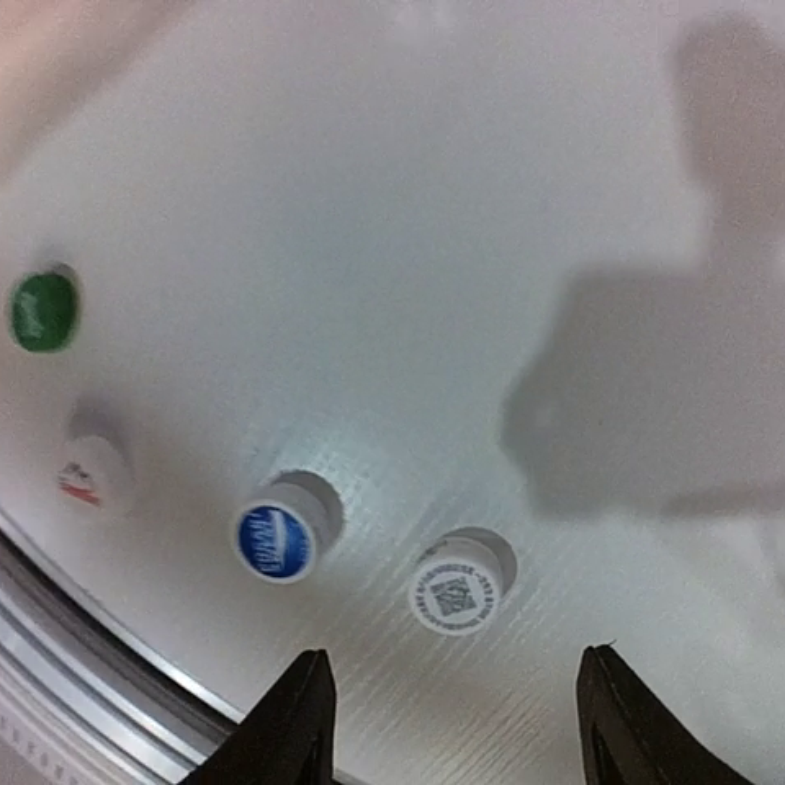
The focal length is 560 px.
### If the green cap seen at 43,313 is to end up where the blue cap seen at 278,538 is now, must it go left or right in the camera view?
right

### To keep clear of the green cap seen at 43,313, should the operator jog the gripper to the right or left, as seen in the camera image?
right

### If I push the white cap seen at 95,471 from its right side, will it move toward the centre or away from the centre of the photo?
away from the centre

### If I want to set a napkin beside the pale round plastic cap seen at 462,592 on the side away from the white cap seen at 95,471, which side of the pale round plastic cap seen at 462,592 is that in the image, right or left?
right

